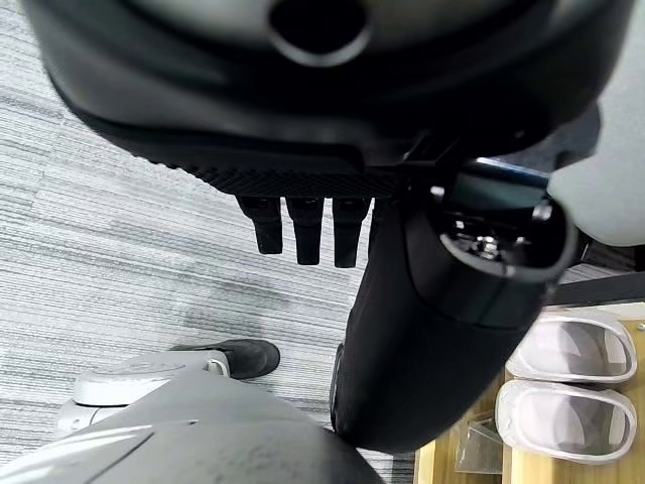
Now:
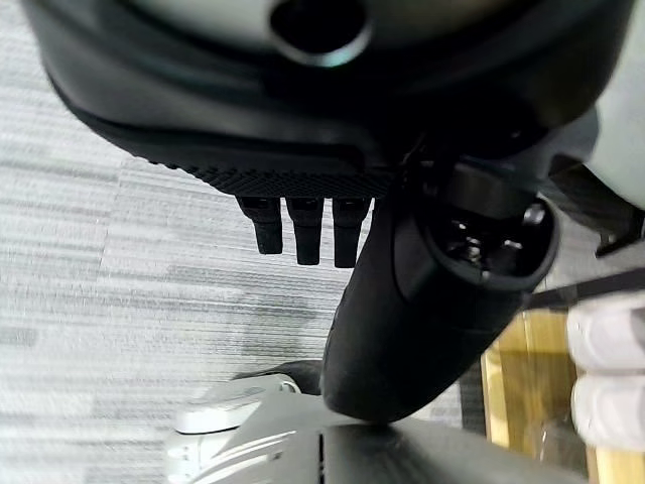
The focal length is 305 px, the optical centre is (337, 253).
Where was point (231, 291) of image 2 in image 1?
[179, 258]
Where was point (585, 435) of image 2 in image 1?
[504, 434]
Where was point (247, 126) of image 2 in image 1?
on the gripper
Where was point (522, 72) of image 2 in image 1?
on the gripper
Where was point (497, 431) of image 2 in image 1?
hidden
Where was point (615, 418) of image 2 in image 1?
[533, 422]
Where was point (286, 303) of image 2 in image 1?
[239, 278]
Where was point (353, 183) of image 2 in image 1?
on the gripper
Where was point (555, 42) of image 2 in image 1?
on the gripper
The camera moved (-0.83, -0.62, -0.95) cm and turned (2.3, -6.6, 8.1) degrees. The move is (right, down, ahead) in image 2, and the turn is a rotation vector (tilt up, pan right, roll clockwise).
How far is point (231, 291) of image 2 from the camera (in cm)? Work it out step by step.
In image 1: (179, 258)
Lens distortion: small
Without the rotation = (179, 258) rotated by (-2.3, 6.6, -8.1) degrees = (224, 288)
Disparity in x = 224 - 231 = -7 px, too small to triangulate
Estimated depth ≈ 53.5 cm
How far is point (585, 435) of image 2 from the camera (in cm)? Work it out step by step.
In image 1: (504, 434)
Lens distortion: small
Without the rotation = (504, 434) rotated by (-2.3, 6.6, -8.1) degrees = (586, 436)
Disparity in x = 586 - 585 = 1 px, too small to triangulate
Estimated depth ≈ 33.5 cm
